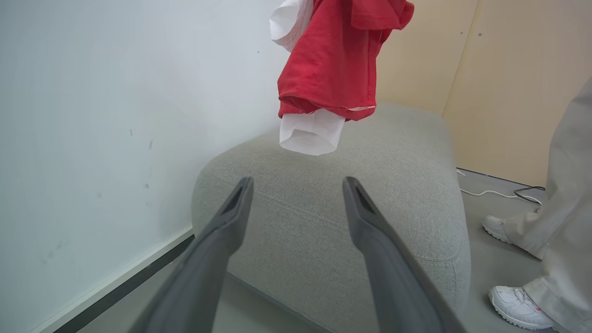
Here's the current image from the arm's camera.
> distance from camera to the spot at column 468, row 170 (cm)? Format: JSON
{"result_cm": 139.5}
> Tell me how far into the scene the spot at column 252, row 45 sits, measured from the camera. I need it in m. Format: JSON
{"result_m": 0.671}
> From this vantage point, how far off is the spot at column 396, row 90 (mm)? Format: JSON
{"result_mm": 1399}
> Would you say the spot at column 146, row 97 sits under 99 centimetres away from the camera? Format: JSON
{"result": true}
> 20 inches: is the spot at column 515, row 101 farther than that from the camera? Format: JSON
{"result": true}
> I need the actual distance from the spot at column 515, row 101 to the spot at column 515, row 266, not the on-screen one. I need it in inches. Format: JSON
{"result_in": 37.3}
